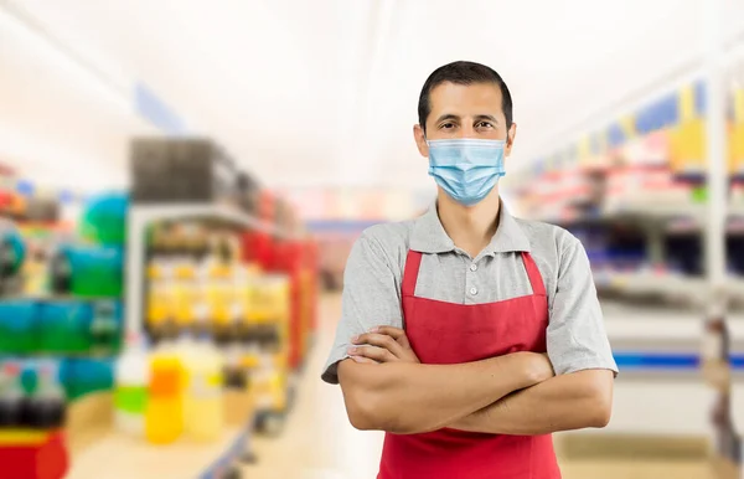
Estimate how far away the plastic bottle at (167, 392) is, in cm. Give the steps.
Endpoints: (165, 351), (163, 444)
Real size ~ 28.7 cm
Size in pixels = sqrt((165 - 163)**2 + (444 - 351)**2) = 93 px
Focal length ~ 610 px
Distance = focal length * real size / size in pixels = 610 * 28.7 / 93 = 188.2 cm
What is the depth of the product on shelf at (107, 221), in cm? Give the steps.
Endpoints: (104, 192), (104, 243)
Real size ~ 20.9 cm
Size in pixels = 243 - 192 = 51 px
Distance = focal length * real size / size in pixels = 610 * 20.9 / 51 = 250.0 cm
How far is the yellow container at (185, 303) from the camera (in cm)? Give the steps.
Endpoints: (187, 280), (184, 326)
Real size ~ 22.0 cm
Size in pixels = sqrt((187 - 184)**2 + (326 - 280)**2) = 46 px
Distance = focal length * real size / size in pixels = 610 * 22.0 / 46 = 291.7 cm
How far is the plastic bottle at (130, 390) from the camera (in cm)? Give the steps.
Endpoints: (135, 333), (129, 434)
Real size ~ 32.2 cm
Size in pixels = sqrt((135 - 129)**2 + (434 - 333)**2) = 101 px
Distance = focal length * real size / size in pixels = 610 * 32.2 / 101 = 194.5 cm
